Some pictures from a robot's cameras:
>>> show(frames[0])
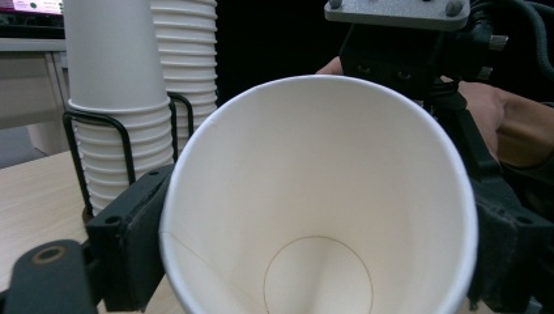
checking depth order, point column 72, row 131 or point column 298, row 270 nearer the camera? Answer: Point column 298, row 270, by the look of it.
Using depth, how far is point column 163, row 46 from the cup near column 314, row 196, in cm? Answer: They're about 26.2 centimetres apart.
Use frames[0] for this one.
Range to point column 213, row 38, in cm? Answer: Around 33.6 centimetres.
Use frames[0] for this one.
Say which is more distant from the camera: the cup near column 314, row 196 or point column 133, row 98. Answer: Point column 133, row 98 is the more distant one.
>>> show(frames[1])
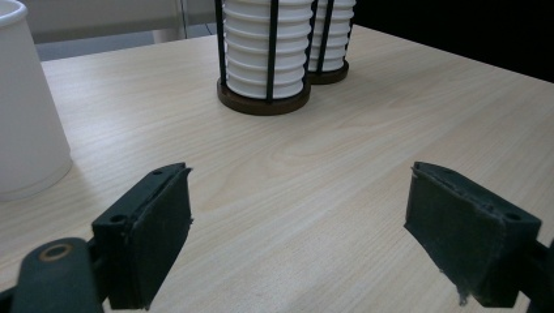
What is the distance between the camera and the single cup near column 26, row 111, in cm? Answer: Maybe 16.5 centimetres.
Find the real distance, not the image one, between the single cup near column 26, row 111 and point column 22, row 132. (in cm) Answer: I'd say 1.3 centimetres.
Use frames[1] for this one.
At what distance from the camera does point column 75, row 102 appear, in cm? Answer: Roughly 29.3 centimetres.
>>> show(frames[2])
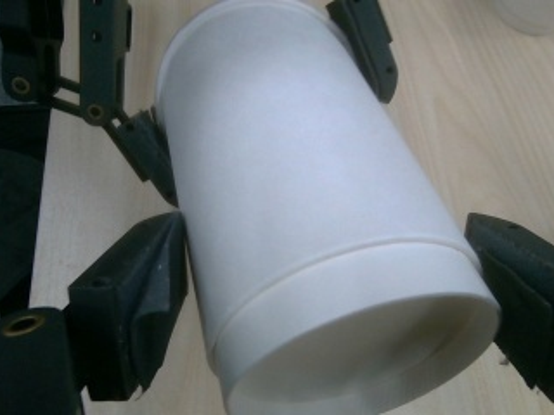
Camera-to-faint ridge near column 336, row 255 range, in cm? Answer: The depth is 5.9 centimetres.
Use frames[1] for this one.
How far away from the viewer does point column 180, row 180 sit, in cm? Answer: I'd estimate 9.0 centimetres.
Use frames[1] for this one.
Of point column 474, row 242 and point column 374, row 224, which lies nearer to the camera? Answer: Point column 474, row 242 is closest.
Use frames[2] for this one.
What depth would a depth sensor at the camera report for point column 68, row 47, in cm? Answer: Roughly 23.5 centimetres from the viewpoint.
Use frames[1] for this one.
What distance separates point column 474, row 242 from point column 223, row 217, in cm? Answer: The distance is about 14.6 centimetres.
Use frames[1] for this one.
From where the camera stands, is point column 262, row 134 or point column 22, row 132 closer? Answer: Going with point column 22, row 132.
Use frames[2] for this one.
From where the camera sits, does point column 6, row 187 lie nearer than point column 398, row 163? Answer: No
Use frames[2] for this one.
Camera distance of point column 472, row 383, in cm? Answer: It's 18.7 centimetres away.
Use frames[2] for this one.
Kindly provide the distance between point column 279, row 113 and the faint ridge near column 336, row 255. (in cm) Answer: Roughly 5.0 centimetres.
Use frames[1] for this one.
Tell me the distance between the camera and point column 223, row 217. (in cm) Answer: I'd estimate 18.8 centimetres.
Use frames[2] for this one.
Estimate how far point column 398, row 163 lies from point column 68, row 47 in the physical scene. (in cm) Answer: Just about 23.2 centimetres.
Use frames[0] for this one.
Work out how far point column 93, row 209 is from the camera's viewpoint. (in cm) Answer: Estimated at 28.8 centimetres.
